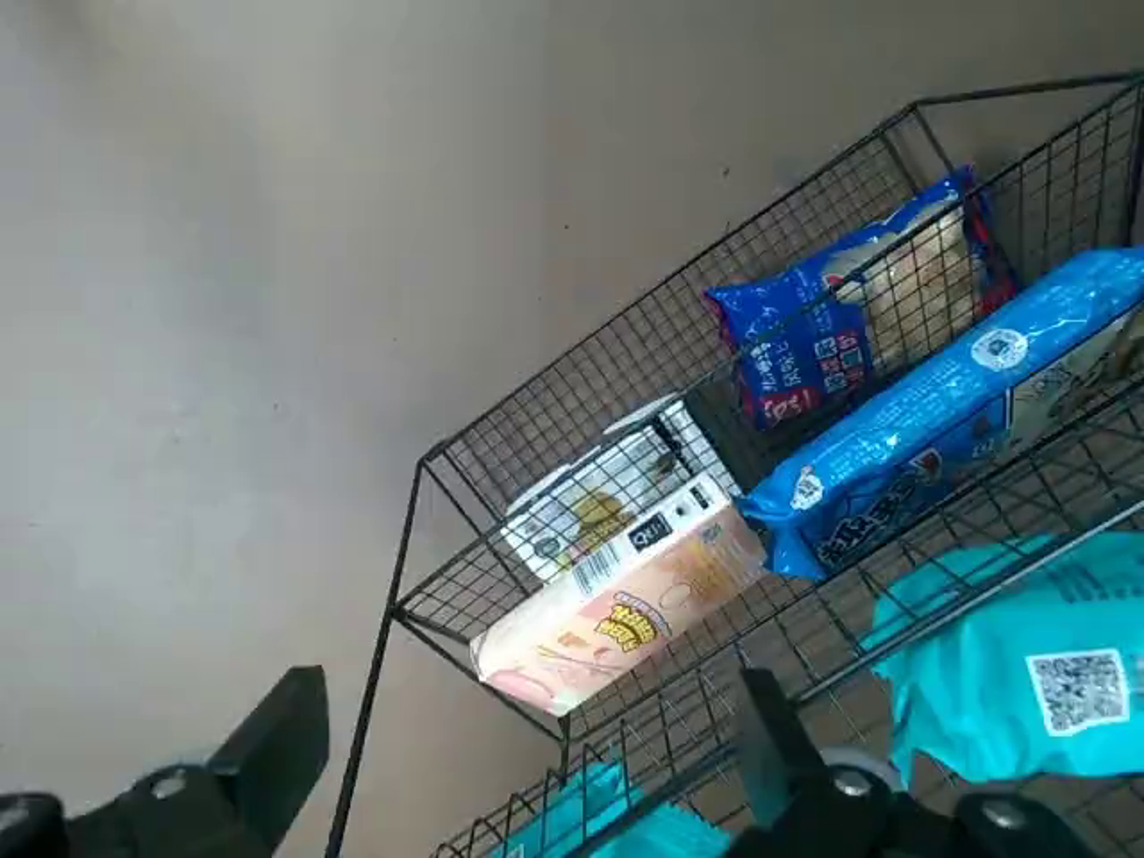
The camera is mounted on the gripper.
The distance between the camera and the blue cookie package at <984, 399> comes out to 12.3 inches.
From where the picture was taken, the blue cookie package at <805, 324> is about 17.8 inches away.
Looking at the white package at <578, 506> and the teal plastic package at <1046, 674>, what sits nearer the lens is the teal plastic package.
